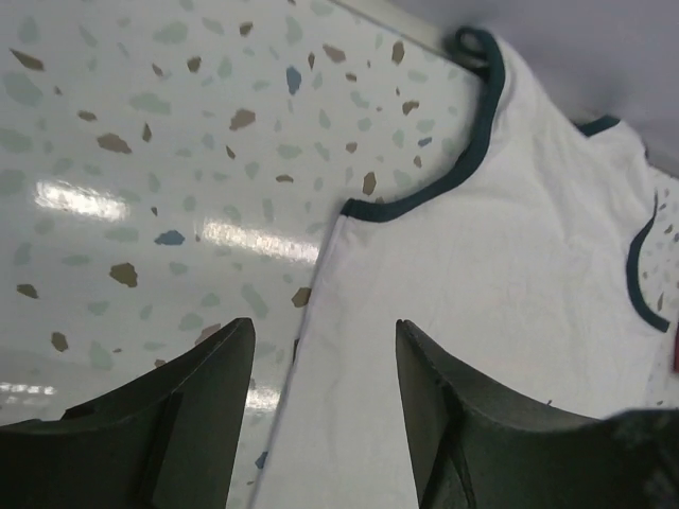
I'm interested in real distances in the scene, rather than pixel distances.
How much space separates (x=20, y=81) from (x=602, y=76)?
1.619 feet

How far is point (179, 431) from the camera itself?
0.264 ft

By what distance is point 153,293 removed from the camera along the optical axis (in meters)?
0.292

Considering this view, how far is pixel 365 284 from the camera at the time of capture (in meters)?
0.361

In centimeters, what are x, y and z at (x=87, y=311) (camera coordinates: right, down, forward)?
(-17.4, 3.6, 27.6)

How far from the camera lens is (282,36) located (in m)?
0.318

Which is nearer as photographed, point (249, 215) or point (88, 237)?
point (88, 237)

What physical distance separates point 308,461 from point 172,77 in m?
0.319

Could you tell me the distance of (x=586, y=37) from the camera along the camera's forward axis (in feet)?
1.188

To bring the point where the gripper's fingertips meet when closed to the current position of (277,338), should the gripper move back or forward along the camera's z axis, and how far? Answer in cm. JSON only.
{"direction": "forward", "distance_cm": 18.3}

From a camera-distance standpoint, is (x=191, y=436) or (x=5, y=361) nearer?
(x=191, y=436)

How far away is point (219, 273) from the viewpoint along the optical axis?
0.310m

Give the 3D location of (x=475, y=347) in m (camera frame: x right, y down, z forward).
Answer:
(0.131, 0.090, 0.417)

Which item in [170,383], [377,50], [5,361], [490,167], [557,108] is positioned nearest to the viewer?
[170,383]

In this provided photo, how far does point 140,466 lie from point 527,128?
0.449m

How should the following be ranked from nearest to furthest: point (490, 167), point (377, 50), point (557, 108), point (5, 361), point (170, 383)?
point (170, 383)
point (5, 361)
point (377, 50)
point (490, 167)
point (557, 108)

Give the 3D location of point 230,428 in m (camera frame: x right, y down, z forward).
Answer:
(-0.033, 0.049, 0.118)

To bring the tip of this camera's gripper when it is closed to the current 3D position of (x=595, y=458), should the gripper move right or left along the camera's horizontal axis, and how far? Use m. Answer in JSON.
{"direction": "right", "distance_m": 0.032}

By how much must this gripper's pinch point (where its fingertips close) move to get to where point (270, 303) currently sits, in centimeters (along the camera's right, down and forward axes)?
(-5.2, 1.2, 17.9)

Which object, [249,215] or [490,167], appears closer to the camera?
[249,215]

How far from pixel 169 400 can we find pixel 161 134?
0.845 ft

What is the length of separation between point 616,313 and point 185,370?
559 mm

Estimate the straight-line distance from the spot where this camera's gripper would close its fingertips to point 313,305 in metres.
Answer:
0.195

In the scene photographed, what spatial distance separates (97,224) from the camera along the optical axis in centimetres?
27.5

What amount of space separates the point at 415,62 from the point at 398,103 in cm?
4.3

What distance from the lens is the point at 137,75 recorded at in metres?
0.280

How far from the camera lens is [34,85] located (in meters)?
0.257
